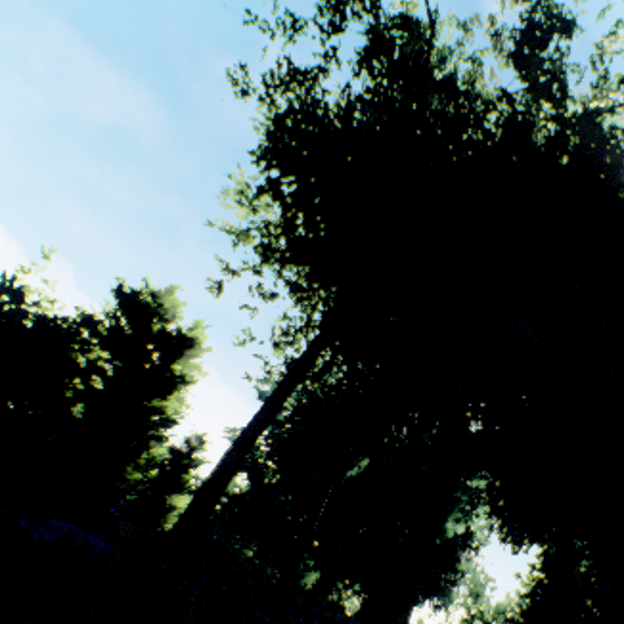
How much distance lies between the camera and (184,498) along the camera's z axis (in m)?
60.5

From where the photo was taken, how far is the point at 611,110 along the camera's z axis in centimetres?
1846

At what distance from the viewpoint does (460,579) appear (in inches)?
2021

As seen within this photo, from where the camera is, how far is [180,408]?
54560 millimetres

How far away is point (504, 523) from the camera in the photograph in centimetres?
3261

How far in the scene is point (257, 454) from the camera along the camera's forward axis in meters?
60.5

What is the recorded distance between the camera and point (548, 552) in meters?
37.0

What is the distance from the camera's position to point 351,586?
6016 centimetres
